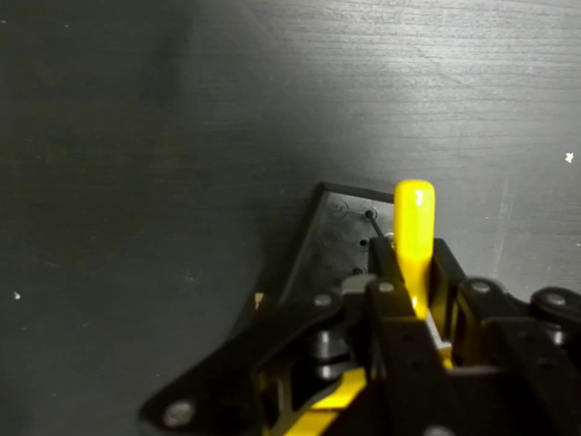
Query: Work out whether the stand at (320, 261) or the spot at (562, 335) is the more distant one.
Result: stand at (320, 261)
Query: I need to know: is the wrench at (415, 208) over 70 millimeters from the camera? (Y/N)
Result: Y
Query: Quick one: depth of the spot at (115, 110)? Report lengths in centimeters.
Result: 24.2
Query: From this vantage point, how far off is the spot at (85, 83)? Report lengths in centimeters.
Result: 23.9
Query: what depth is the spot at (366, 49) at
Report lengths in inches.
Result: 9.3
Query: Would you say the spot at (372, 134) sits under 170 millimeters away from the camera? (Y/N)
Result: N
